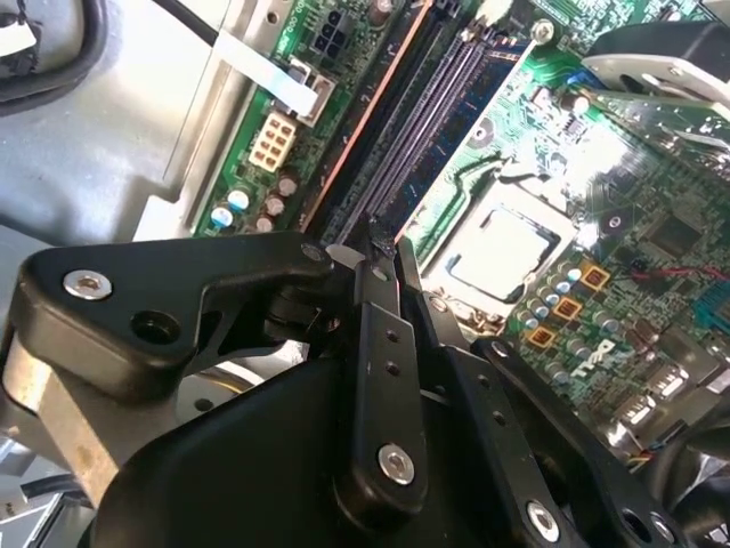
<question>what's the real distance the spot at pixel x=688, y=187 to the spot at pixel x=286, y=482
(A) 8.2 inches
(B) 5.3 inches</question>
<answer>A</answer>
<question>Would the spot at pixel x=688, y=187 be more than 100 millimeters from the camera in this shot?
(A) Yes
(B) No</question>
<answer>A</answer>
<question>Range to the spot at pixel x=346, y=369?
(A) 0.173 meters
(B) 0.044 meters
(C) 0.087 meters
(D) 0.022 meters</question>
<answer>C</answer>
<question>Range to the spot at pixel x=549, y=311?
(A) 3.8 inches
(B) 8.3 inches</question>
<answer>B</answer>
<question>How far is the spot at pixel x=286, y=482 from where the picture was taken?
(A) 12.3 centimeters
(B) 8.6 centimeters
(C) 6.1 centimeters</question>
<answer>C</answer>
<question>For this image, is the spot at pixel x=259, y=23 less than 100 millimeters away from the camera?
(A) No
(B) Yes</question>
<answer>A</answer>
